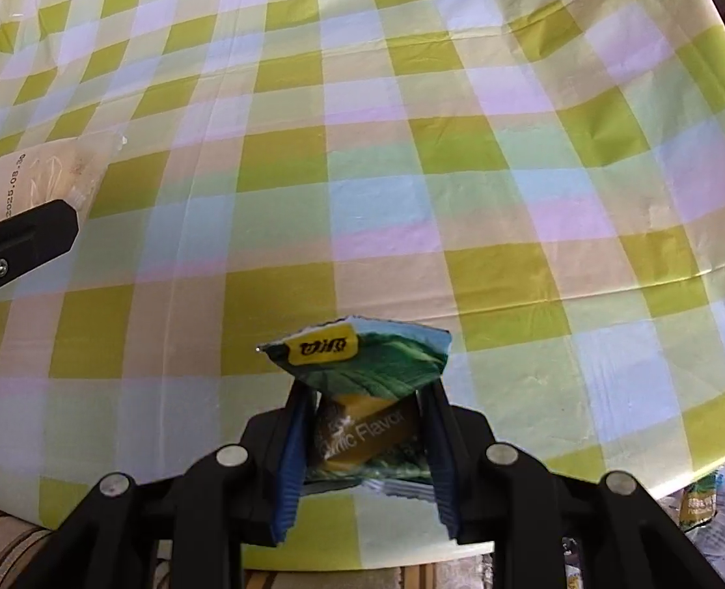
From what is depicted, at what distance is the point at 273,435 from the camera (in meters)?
0.087

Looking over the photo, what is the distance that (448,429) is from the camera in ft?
0.291

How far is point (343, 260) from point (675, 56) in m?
0.273

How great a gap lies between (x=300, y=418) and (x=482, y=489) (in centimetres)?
4.7

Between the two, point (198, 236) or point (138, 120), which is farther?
point (138, 120)

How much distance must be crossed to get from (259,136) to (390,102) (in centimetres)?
9.7

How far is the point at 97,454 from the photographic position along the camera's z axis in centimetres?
15.6

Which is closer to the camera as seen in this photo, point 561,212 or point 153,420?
point 153,420

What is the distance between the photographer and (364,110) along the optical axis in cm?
26.3

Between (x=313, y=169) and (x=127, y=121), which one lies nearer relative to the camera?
(x=313, y=169)

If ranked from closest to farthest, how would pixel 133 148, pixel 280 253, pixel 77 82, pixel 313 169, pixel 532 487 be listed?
pixel 532 487
pixel 280 253
pixel 313 169
pixel 133 148
pixel 77 82

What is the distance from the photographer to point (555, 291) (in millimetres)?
191

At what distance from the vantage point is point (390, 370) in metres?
0.101

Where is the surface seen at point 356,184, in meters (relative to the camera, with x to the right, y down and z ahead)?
(-0.004, -0.064, 0.229)

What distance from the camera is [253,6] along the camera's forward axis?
0.340 m

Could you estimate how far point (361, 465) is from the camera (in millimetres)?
98

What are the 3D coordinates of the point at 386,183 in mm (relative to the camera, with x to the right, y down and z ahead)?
(14, -65, 229)

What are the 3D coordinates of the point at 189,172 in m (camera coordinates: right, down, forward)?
(-0.115, -0.081, 0.241)

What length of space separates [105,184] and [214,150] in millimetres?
89

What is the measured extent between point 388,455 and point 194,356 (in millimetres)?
120

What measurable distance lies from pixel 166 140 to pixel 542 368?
0.289 m

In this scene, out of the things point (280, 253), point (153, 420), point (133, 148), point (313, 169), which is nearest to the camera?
point (153, 420)

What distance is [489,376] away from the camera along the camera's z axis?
172 mm
